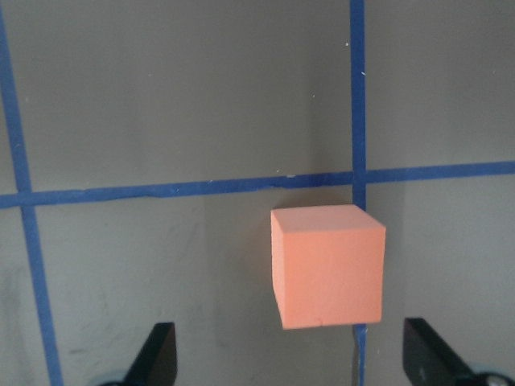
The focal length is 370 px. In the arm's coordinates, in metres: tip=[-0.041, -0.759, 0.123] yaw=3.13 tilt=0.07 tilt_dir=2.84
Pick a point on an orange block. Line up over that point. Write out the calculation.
Orange block: at (327, 248)
Spot straight below the gripper: (265, 252)
Offset right in the picture ≈ 0.032 m
Offset up in the picture ≈ 0.017 m
Picture right, in the arm's axes = (cos(yaw), sin(yaw)) = (cos(3.13), sin(3.13)) = (-1.000, 0.012)
Picture up, in the arm's axes = (-sin(yaw), cos(yaw)) = (-0.012, -1.000)
Move = offset right × picture right + offset up × picture up = 0.032 × (-1.000, 0.012) + 0.017 × (-0.012, -1.000) = (-0.032, -0.017) m
New position = tip + move = (-0.041, -0.759) + (-0.032, -0.017) = (-0.073, -0.776) m
Length of the move = √((-0.032)² + (-0.017)²) = 0.036 m
Already lined up (within 0.02 m)? 0.036 ≥ 0.02, so no
